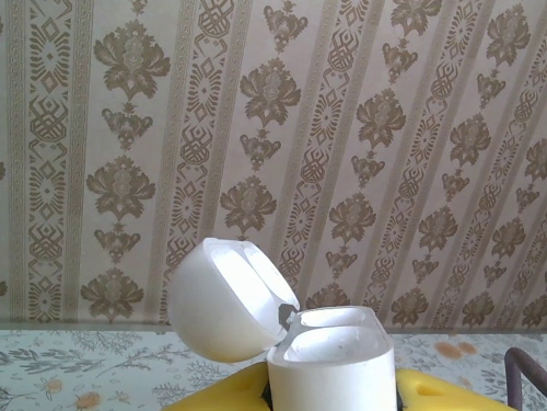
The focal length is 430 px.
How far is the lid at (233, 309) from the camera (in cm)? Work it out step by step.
Physical size ≈ 2.2 cm
Edges: (187, 255), (268, 350)
Size in pixels = √((268 − 187)² + (350 − 255)²) = 125 px
Distance = focal length × physical size ÷ size in pixels = 430 × 2.2 ÷ 125 = 7.6 cm
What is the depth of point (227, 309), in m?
0.069
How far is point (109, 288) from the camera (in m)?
0.508
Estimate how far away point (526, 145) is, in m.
0.621
